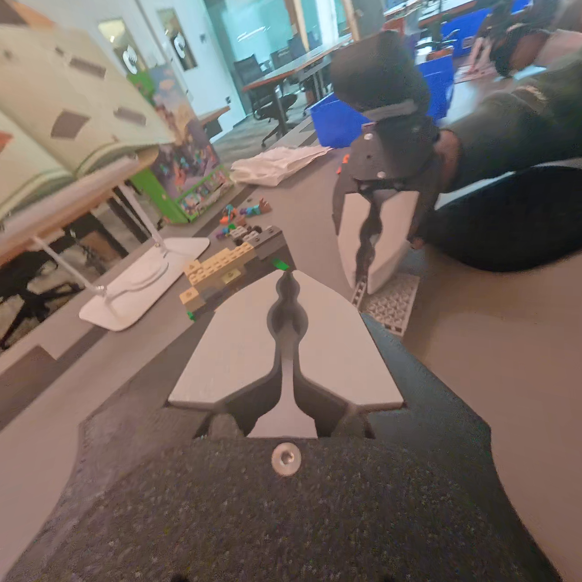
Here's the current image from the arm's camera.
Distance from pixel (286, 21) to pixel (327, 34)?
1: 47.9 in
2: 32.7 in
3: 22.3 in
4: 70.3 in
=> 2
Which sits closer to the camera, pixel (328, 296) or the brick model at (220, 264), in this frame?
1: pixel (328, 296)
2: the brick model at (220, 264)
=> 1
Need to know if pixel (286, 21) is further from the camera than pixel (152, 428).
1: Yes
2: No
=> 1
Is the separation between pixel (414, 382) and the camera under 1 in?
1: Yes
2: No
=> 2
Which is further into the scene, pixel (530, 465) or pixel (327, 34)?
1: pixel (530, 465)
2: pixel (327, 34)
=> 2
